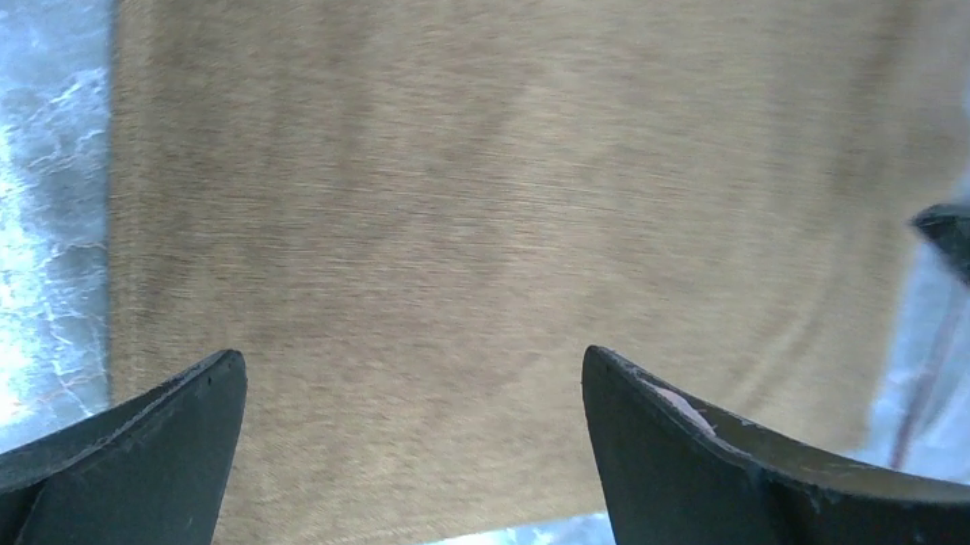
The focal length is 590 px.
I'm aiming for the plain tan-brown cloth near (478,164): left or right from here?
right
How far forward, along the gripper's axis, is the plain tan-brown cloth from the tips of the jaws? [centimeters] Just the number.
9.4
